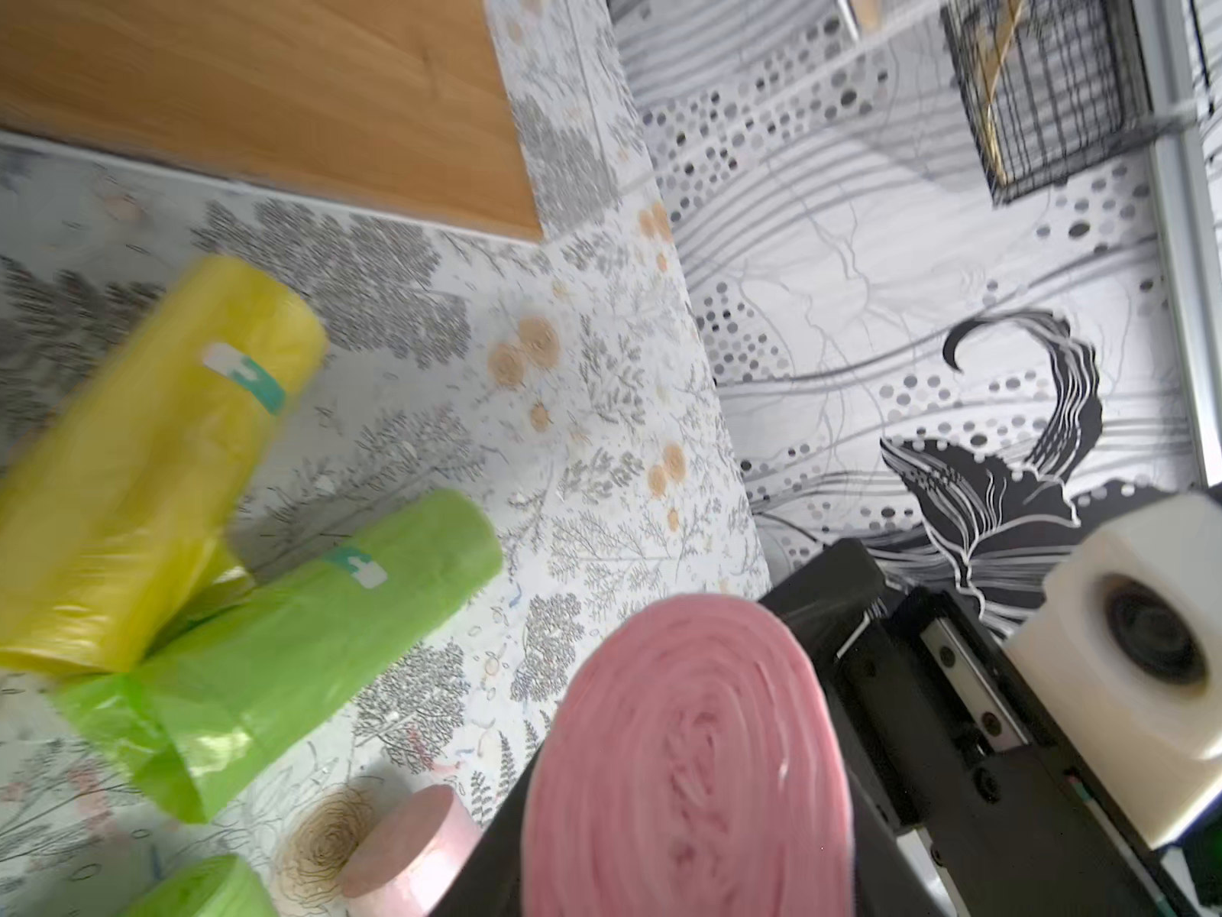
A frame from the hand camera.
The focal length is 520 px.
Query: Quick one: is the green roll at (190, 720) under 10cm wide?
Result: yes
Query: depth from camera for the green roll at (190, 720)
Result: about 15.2cm
